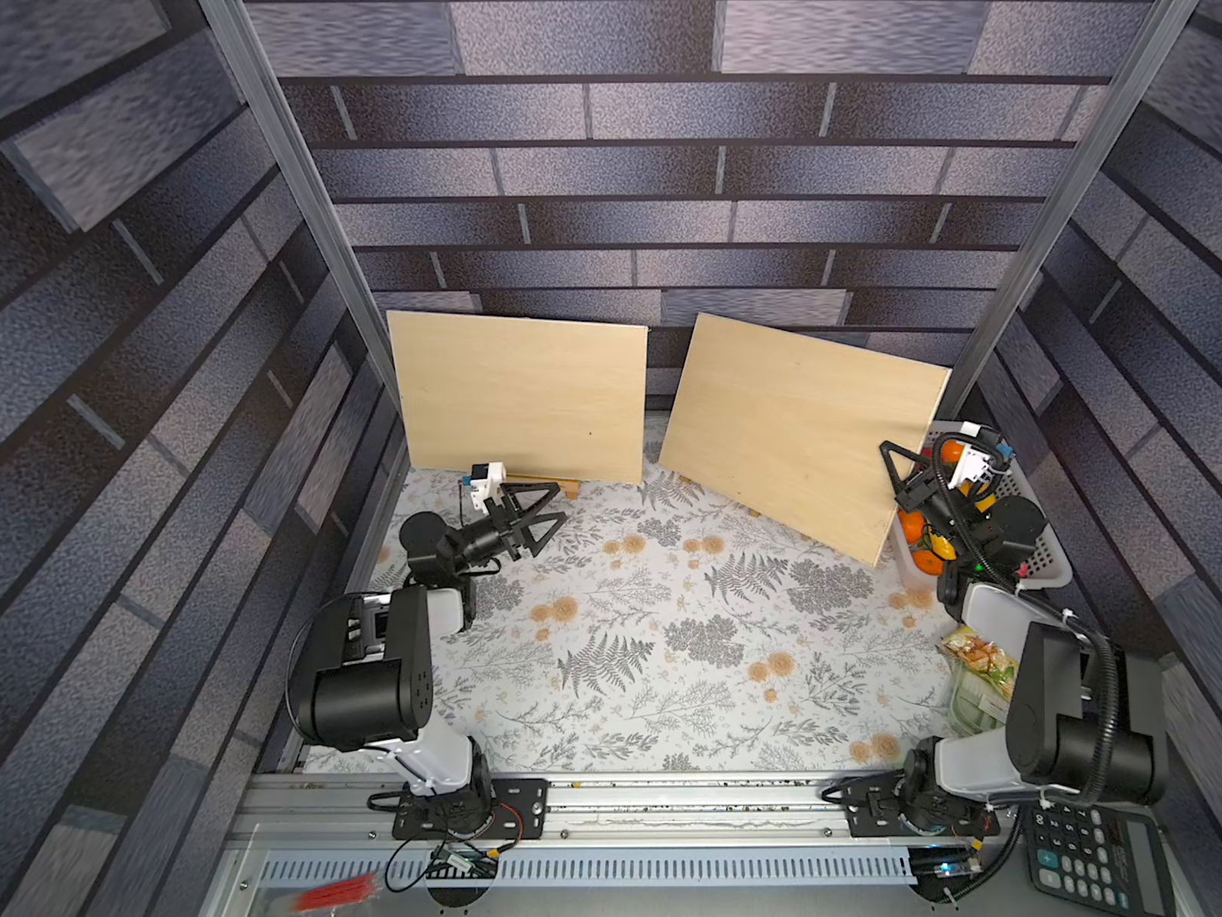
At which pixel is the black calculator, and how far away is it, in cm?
(1092, 851), 70.7 cm
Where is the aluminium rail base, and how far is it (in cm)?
(965, 846), 73.1 cm
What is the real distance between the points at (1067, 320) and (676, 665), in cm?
84.6
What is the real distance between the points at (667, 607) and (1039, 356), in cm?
78.4
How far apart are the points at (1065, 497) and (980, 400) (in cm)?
30.5
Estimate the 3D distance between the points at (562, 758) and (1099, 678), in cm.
65.6
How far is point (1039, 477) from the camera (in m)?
0.96
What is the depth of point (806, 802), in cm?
77.0
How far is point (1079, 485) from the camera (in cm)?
87.6
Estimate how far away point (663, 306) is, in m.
1.08
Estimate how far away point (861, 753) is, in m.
0.80
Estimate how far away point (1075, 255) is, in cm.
88.7
